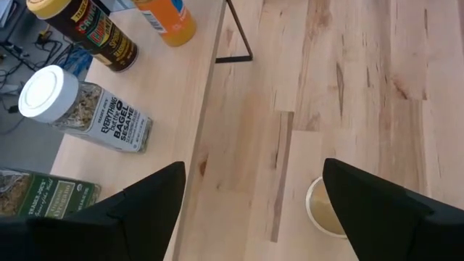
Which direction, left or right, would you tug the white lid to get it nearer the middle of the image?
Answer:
Right.
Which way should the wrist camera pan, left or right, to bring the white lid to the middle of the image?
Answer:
Left.
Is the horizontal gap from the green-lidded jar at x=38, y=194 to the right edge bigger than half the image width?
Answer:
Yes.
